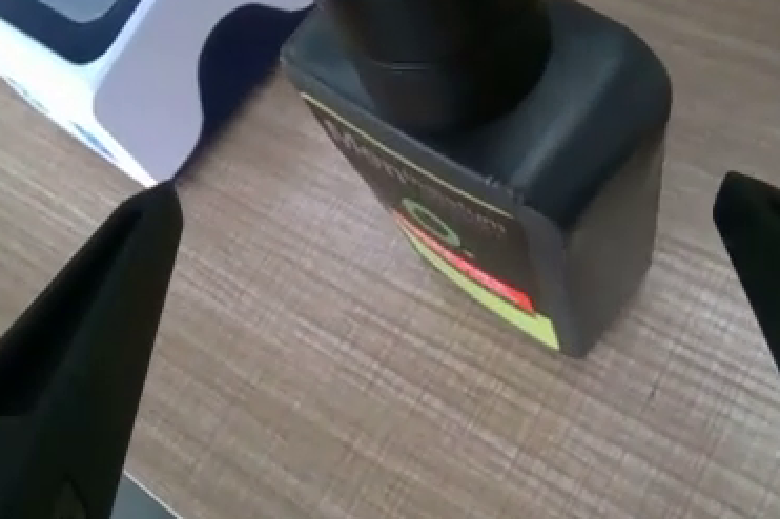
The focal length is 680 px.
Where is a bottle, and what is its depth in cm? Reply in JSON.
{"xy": [488, 97], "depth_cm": 10.7}
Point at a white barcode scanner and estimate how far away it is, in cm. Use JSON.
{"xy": [129, 3], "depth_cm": 22.4}
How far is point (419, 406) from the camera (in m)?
0.196
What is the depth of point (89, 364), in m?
0.083
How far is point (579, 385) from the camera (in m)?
0.185
